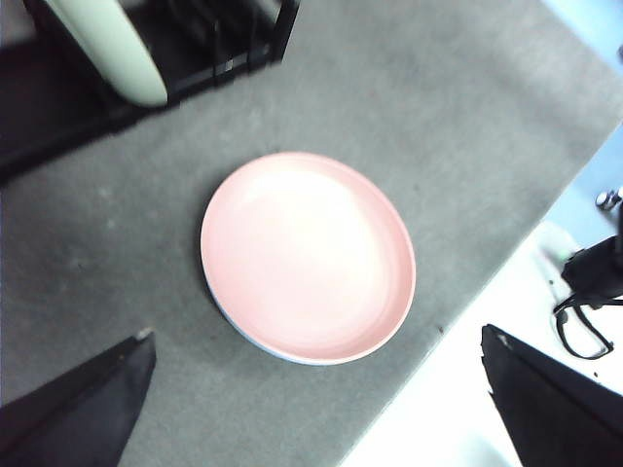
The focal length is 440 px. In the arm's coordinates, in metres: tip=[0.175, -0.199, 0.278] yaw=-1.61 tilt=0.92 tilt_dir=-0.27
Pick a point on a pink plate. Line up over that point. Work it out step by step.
Pink plate: pixel (308, 258)
Going straight down, the gripper lands at: (225, 440)
Gap right in the image ≈ 0.061 m
Gap up in the image ≈ 0.158 m
Image right, in the arm's axes = (cos(yaw), sin(yaw)) = (cos(-1.61), sin(-1.61)) = (-0.039, -0.999)
Image up, in the arm's axes = (-sin(yaw), cos(yaw)) = (0.999, -0.039)
Move = gap right × image right + gap up × image up = 0.061 × (-0.039, -0.999) + 0.158 × (0.999, -0.039) = (0.155, -0.067) m
Goal = tip + move = (0.175, -0.199) + (0.155, -0.067) = (0.330, -0.266) m
Length of the move = √(0.155² + (-0.067)²) = 0.169 m
Lined up already (within 0.02 m)? 0.169 ≥ 0.02, so no
